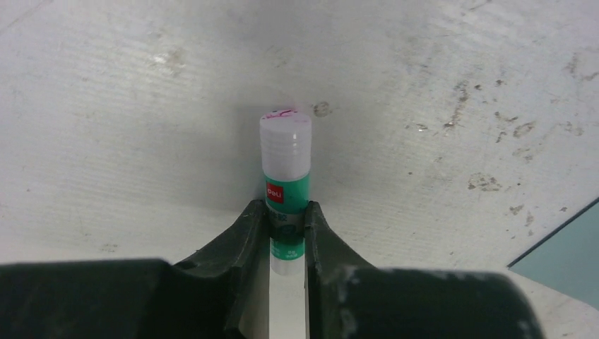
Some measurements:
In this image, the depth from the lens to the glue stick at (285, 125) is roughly 0.114 m.
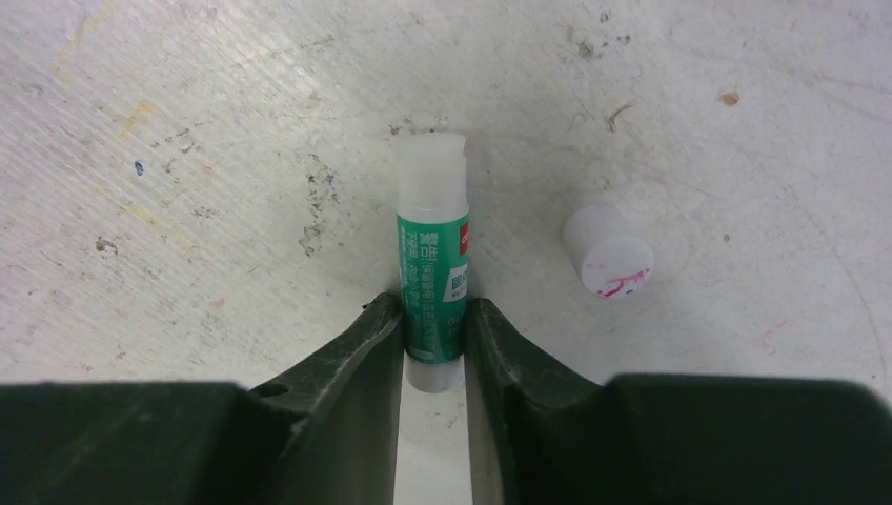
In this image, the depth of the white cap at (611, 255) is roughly 0.119 m.
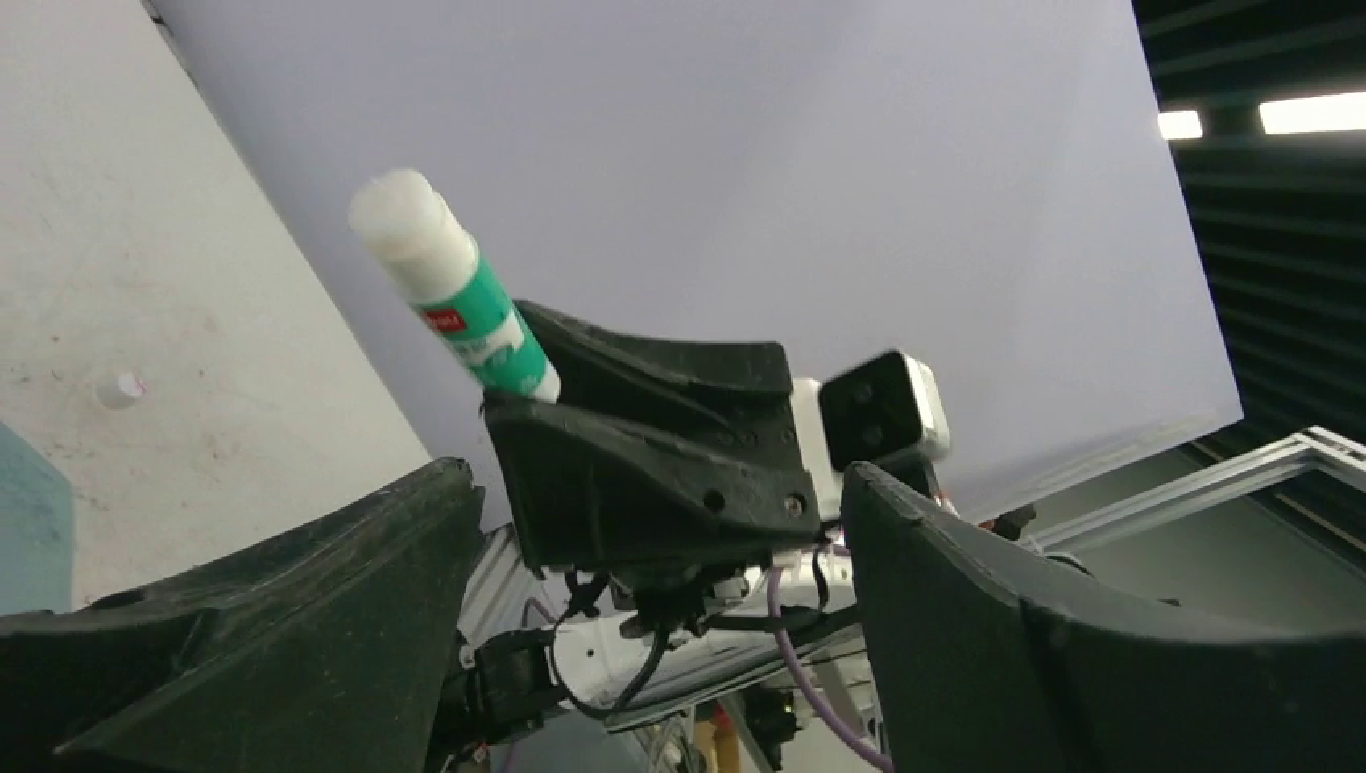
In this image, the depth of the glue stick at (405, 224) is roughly 0.122 m.
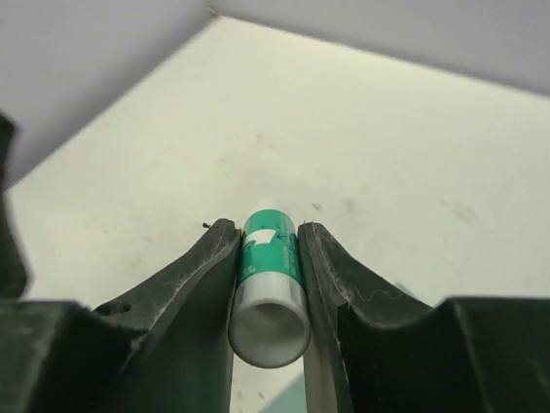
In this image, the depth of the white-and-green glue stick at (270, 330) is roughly 0.101 m.
